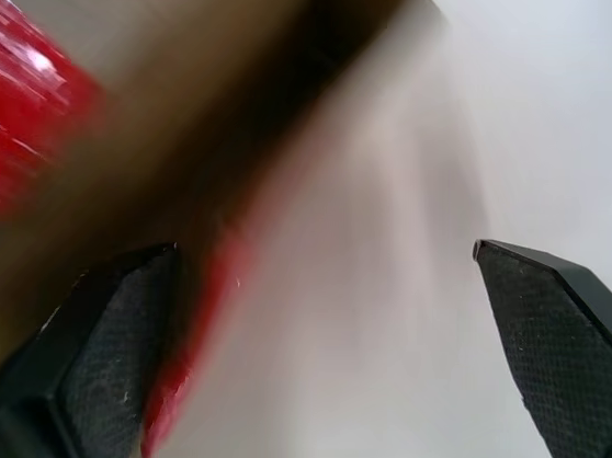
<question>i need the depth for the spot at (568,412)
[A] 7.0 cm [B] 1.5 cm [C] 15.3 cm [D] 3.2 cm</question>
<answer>A</answer>
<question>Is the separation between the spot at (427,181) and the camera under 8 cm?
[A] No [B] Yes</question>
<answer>A</answer>
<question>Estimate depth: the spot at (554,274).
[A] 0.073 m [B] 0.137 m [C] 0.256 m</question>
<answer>A</answer>
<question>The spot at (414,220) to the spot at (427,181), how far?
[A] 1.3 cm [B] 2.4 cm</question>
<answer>A</answer>
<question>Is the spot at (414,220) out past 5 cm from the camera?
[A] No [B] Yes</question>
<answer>B</answer>
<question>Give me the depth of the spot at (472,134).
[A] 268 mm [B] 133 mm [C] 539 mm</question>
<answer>B</answer>
